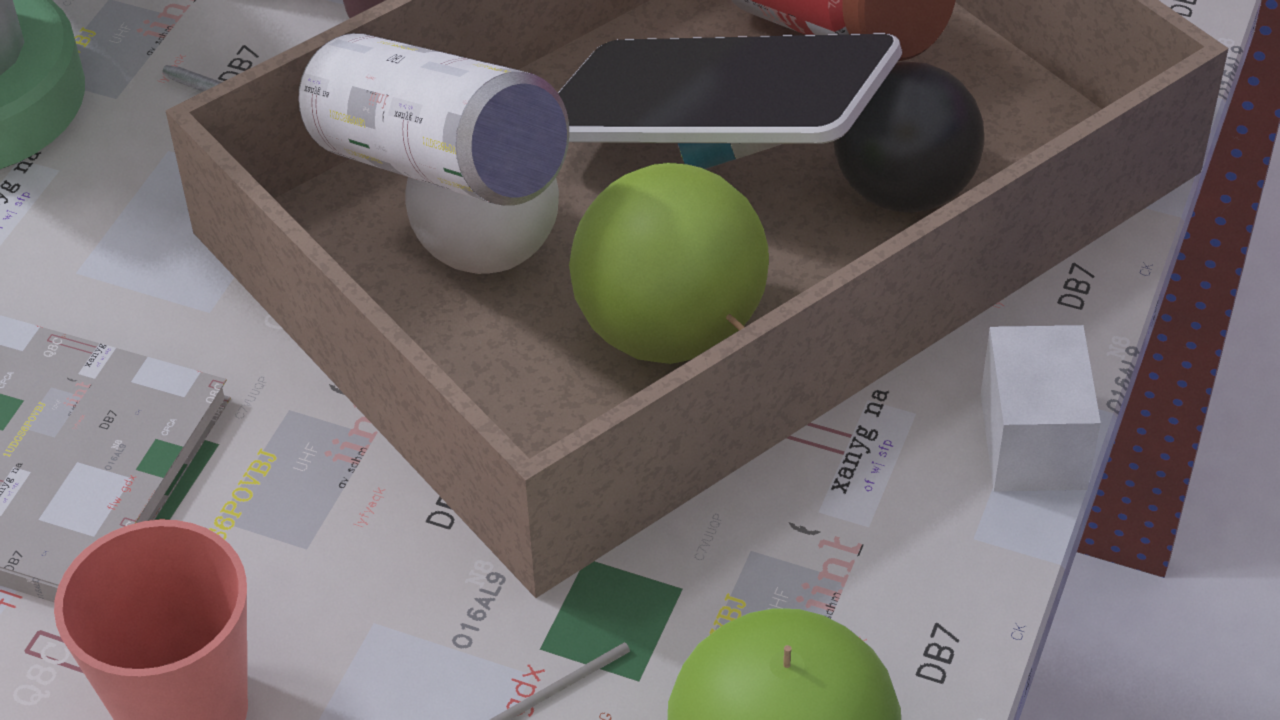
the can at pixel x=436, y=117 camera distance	928 millimetres
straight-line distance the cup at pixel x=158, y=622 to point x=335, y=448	122 millimetres
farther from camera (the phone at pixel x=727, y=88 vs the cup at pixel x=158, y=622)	the phone
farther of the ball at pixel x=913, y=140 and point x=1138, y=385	point x=1138, y=385
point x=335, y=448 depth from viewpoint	990 millimetres
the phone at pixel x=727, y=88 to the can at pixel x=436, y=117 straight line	165 millimetres
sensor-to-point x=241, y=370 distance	1019 millimetres
